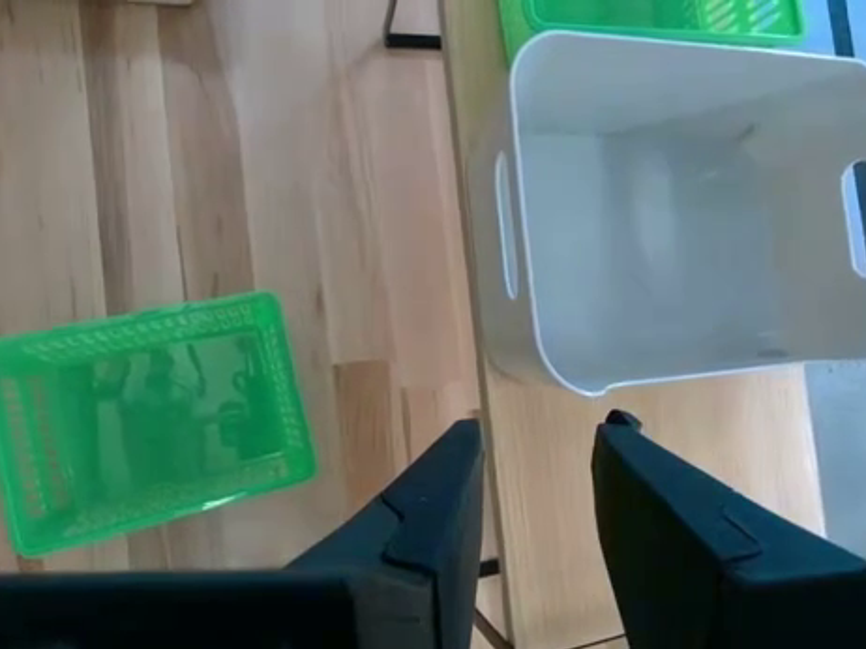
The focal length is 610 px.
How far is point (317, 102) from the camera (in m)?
0.43
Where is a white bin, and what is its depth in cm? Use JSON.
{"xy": [696, 207], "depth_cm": 34.1}
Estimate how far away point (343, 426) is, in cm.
41.8
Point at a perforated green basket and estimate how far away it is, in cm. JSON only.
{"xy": [135, 441], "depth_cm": 37.6}
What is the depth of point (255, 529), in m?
0.40
